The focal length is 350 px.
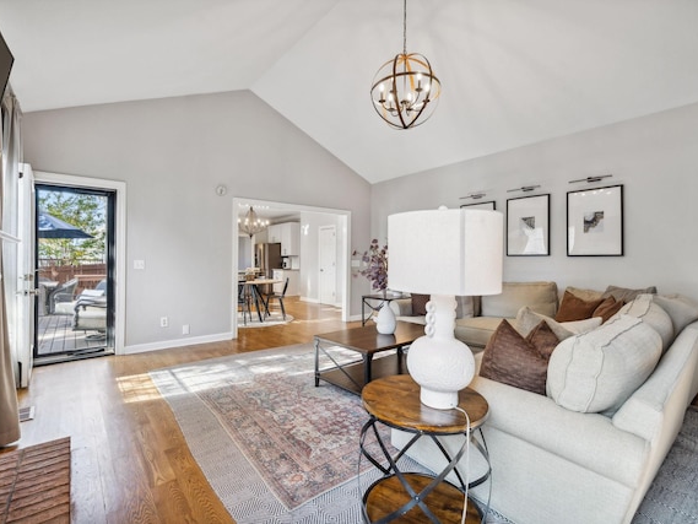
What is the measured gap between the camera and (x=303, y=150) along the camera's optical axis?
229 inches

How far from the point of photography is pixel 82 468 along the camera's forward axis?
1925 millimetres

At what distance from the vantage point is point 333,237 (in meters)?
8.74

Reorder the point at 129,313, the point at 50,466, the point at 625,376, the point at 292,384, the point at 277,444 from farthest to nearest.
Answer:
the point at 129,313 > the point at 292,384 > the point at 277,444 > the point at 50,466 > the point at 625,376

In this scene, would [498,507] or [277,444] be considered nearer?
[498,507]

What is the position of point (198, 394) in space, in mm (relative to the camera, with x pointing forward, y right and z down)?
(2961, -1307, 1143)

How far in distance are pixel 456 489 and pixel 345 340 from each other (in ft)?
5.05

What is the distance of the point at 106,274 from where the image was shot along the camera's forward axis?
422 centimetres

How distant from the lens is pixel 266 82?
4.92 meters

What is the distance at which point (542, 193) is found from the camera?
4.51 metres

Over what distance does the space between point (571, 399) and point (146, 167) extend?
4.77 meters

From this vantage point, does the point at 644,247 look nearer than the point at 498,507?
No

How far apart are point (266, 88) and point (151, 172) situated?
2047 mm

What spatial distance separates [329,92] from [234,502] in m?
4.78

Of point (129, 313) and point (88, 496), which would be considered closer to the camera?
point (88, 496)

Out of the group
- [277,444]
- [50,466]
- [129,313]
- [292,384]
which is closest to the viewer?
[50,466]

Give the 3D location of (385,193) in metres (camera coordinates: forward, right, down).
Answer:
(6.65, 0.69, -1.31)

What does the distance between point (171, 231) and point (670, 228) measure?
560cm

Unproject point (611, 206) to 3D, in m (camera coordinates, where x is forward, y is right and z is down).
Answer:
(3.94, 2.91, -0.62)

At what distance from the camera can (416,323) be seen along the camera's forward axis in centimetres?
415

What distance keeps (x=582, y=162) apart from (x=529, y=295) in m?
1.67

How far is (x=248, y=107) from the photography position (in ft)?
16.8

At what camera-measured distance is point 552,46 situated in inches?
130
